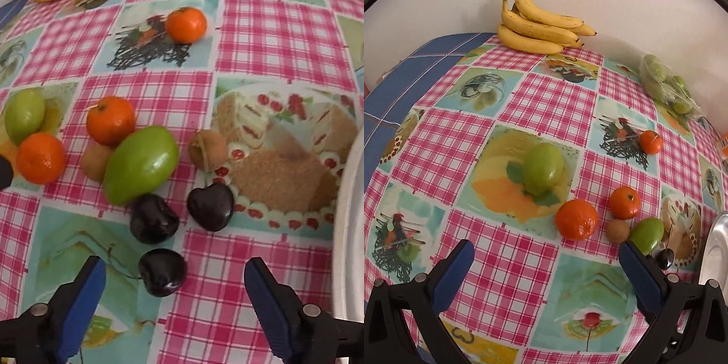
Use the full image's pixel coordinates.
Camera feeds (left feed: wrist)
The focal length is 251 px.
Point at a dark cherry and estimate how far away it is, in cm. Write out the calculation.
Pixel: (162, 272)
Endpoints: (152, 249), (174, 292)
Span in pixels = sqrt((174 - 152)^2 + (292 - 249)^2) = 48 px
True span: about 2.7 cm
Depth = focal length * true span / span in pixels = 251 * 2.7 / 48 = 14.1 cm
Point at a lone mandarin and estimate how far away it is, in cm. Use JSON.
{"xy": [186, 24], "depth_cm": 17.5}
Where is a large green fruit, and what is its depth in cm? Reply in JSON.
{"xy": [140, 163], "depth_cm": 13.9}
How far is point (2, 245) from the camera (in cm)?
18.2
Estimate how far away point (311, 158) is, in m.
0.148
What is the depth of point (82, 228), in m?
0.169
